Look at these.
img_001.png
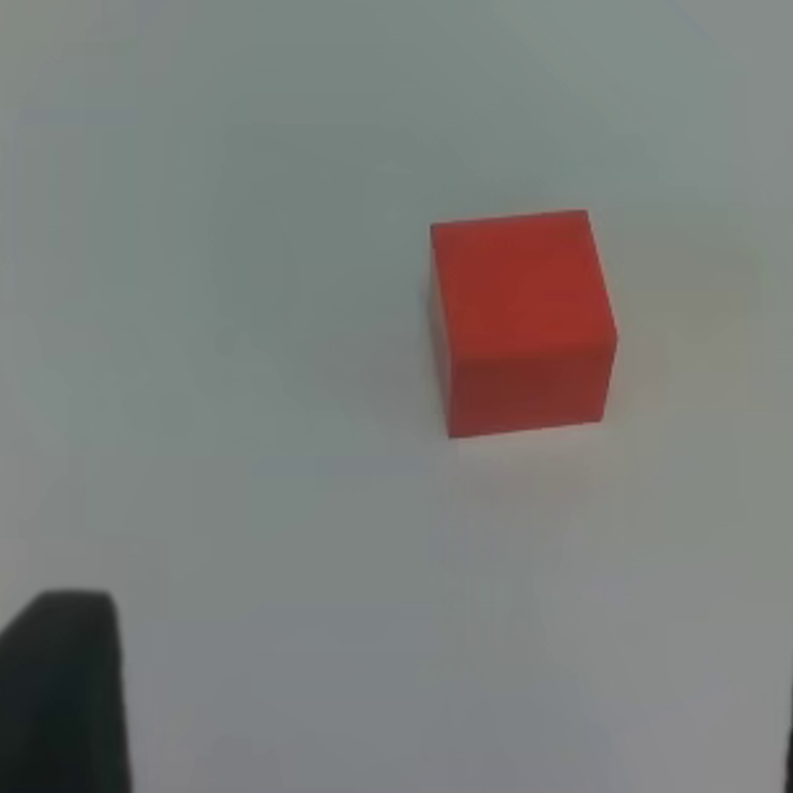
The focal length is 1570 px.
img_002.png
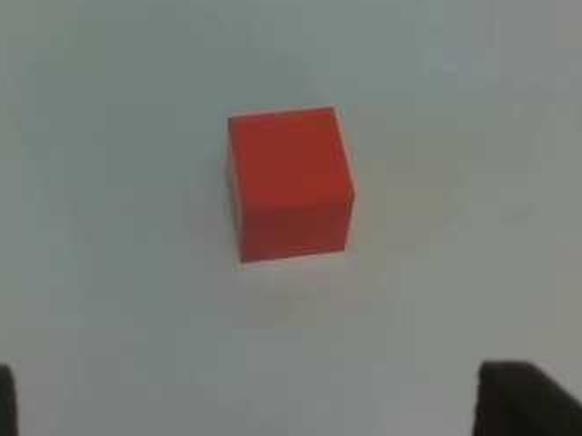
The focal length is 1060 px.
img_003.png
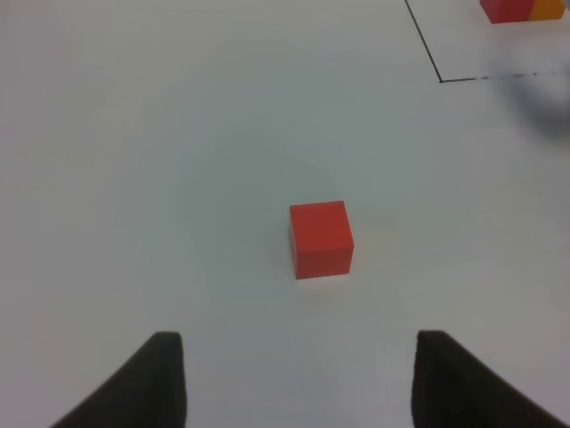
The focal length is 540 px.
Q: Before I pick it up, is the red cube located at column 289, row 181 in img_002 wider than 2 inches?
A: no
